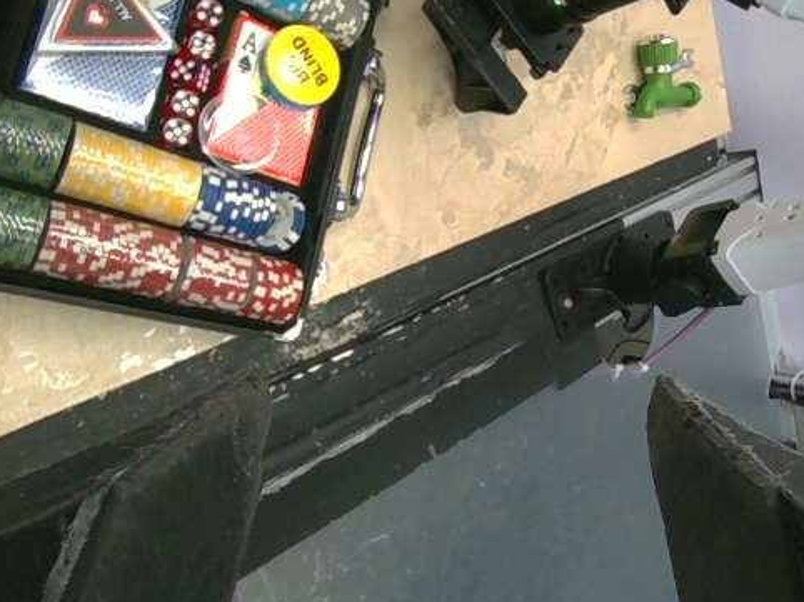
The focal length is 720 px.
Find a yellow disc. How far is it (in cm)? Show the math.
Pixel: (297, 62)
Endpoints: (301, 25), (301, 107)
Span in pixels = 107 − 25 = 82 px
Physical span ≈ 5.1 cm
Distance from the camera = focal length × physical span / span in pixels = 720 × 5.1 / 82 = 44.8 cm
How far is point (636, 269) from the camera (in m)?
0.659
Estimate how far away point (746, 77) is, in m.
0.857
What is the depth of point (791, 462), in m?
0.097
